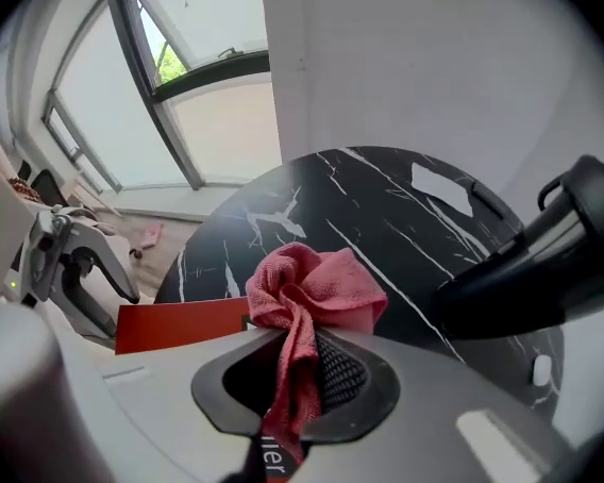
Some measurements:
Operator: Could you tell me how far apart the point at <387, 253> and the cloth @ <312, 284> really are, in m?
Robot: ~0.124 meters
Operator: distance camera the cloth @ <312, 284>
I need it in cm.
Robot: It's 10.5 centimeters away.
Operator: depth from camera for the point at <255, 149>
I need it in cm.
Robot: Roughly 97.9 centimeters.
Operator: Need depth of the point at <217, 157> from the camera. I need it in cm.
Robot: The depth is 105.0 centimeters.
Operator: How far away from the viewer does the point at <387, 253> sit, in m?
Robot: Somewhere near 0.182 meters.
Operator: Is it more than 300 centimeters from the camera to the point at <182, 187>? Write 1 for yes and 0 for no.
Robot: 0
